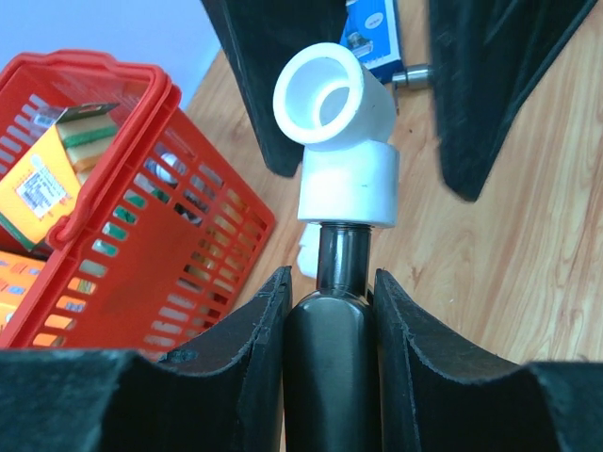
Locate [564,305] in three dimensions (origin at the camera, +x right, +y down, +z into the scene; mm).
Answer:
(227, 69, 330)

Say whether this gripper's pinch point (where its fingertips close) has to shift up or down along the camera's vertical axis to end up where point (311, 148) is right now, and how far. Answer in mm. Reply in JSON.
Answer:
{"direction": "up", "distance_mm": 44}

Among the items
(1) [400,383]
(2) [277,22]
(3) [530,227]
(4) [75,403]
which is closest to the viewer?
(4) [75,403]

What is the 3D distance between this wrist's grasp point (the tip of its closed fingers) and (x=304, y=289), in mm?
323

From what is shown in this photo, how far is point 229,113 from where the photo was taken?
0.675 metres

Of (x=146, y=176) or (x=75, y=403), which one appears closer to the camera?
(x=75, y=403)

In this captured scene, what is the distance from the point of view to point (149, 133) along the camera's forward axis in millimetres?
331

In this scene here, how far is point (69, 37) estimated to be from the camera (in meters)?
0.607

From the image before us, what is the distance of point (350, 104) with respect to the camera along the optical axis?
12.4 cm

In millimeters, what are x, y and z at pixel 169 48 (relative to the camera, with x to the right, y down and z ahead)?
(-226, -305, 721)

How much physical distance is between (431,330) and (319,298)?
0.038m

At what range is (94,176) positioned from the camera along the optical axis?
31.2cm

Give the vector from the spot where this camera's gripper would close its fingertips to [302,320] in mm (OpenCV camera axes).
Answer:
(-11, 8, -32)

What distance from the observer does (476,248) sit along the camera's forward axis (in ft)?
1.275

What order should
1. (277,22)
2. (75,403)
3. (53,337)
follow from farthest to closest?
(53,337) > (277,22) > (75,403)

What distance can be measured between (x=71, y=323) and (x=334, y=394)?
300 mm

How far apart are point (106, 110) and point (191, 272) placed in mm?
183

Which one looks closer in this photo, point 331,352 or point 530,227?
point 331,352

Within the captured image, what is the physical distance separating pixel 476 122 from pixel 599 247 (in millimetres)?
329

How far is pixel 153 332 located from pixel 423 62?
1.484 feet

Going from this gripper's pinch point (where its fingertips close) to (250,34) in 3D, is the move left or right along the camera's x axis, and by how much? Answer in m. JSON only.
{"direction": "left", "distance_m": 0.029}

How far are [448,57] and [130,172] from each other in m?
0.288

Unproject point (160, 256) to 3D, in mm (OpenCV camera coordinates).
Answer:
(-130, 29, 390)

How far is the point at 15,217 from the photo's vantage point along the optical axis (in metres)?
0.434

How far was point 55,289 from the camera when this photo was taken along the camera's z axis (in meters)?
0.311

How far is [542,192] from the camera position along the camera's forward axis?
37.7cm

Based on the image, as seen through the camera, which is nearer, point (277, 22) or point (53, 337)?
point (277, 22)
